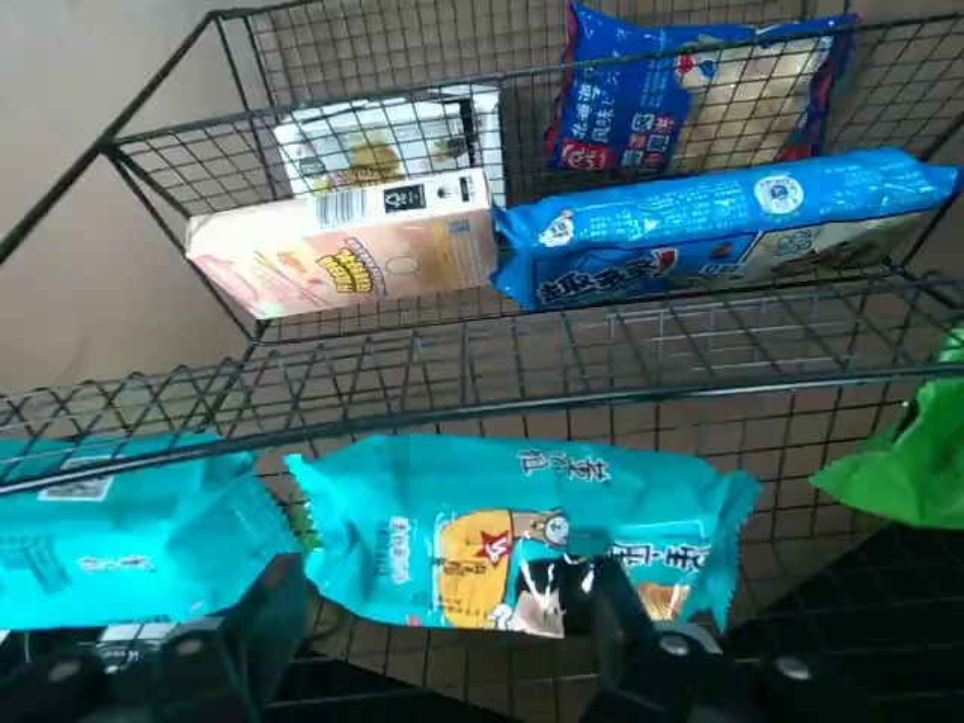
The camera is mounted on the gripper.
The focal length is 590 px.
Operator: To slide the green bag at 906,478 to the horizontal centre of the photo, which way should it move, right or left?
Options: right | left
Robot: left
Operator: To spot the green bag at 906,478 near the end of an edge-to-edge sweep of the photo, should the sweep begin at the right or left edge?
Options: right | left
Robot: left
